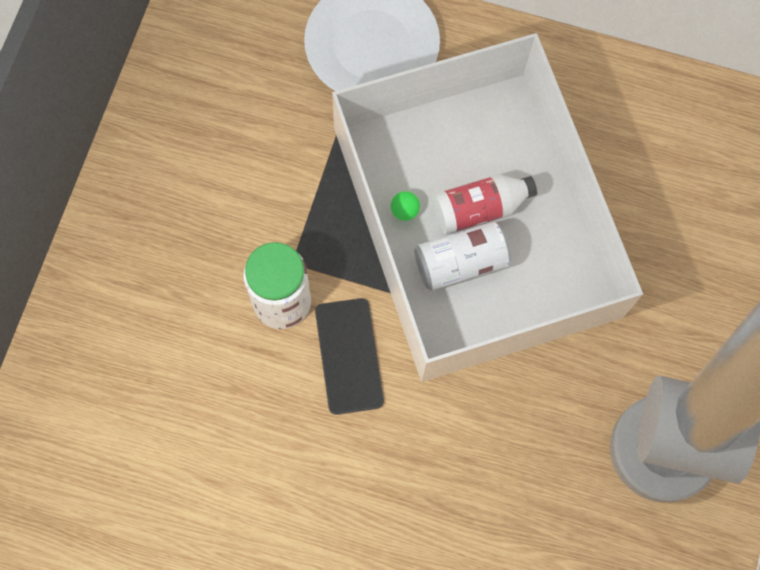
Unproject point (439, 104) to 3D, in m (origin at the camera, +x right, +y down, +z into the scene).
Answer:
(0.089, -0.267, 1.693)

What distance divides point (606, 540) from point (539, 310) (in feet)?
1.06

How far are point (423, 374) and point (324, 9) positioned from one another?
1.920ft

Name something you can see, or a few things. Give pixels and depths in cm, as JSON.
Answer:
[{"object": "can", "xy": [462, 256], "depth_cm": 155.9}, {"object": "jar", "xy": [278, 285], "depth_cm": 145.4}]

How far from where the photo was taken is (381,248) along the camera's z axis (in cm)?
155.4

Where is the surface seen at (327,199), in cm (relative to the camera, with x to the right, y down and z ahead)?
(-7.6, -12.3, 165.0)

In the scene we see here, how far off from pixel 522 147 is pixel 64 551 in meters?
0.85

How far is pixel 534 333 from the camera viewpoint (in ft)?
4.95

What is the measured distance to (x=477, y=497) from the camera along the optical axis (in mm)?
1533

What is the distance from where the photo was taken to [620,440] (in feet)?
5.00

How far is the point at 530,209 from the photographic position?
5.409 feet

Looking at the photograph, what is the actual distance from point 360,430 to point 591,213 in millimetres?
439

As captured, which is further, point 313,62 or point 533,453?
point 313,62

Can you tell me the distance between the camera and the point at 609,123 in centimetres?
169.2

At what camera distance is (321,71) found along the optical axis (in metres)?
1.69

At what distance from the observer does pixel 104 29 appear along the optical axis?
158.8cm

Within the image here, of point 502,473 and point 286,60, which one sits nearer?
point 502,473
